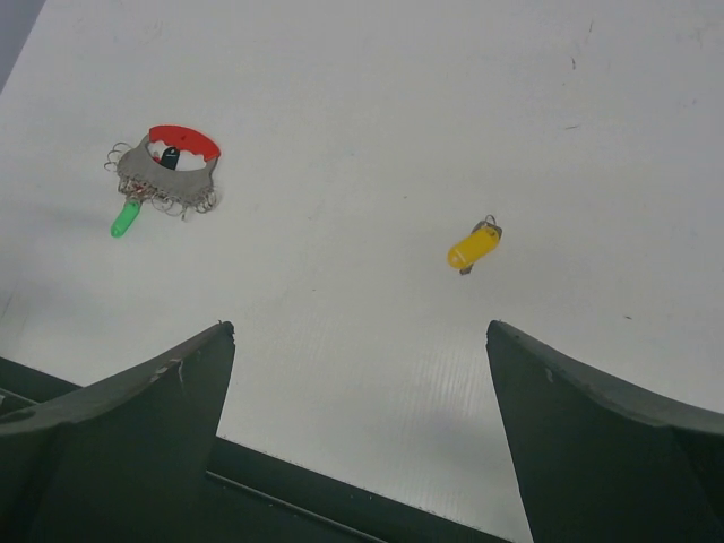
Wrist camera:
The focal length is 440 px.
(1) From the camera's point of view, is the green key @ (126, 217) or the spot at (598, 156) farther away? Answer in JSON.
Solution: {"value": "green key @ (126, 217)"}
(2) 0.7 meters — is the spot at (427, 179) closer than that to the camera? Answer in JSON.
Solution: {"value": true}
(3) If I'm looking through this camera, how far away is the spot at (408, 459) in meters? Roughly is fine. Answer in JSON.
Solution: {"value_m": 0.35}
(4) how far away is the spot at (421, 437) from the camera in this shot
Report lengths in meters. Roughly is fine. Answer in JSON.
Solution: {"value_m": 0.35}
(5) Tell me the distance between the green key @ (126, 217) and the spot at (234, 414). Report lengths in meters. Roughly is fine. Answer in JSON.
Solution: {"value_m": 0.27}
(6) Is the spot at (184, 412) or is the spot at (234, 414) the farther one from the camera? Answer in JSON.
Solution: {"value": "spot at (234, 414)"}
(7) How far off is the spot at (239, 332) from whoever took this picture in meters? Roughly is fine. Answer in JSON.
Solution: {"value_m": 0.43}
